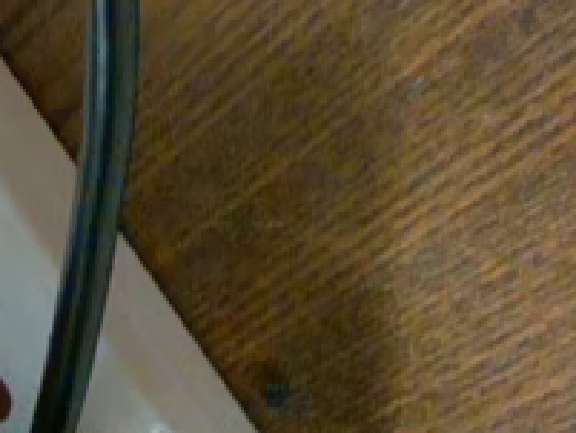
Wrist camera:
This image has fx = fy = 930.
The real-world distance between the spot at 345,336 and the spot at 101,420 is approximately three centimetres.
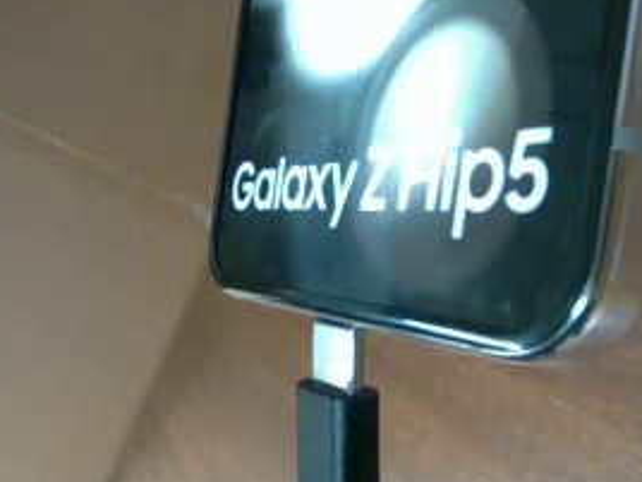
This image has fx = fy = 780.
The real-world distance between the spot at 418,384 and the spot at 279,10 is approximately forty-one centimetres.
